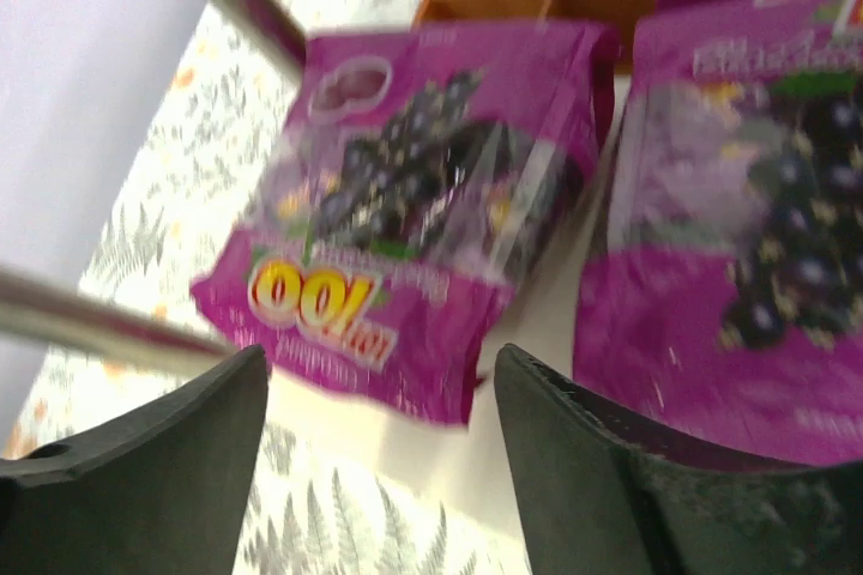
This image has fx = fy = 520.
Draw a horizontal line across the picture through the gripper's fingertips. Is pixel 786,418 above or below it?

Below.

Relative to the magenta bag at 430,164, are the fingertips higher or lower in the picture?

Lower.

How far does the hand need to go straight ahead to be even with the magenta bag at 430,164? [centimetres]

Roughly 6.7 centimetres.

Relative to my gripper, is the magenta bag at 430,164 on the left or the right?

Right.

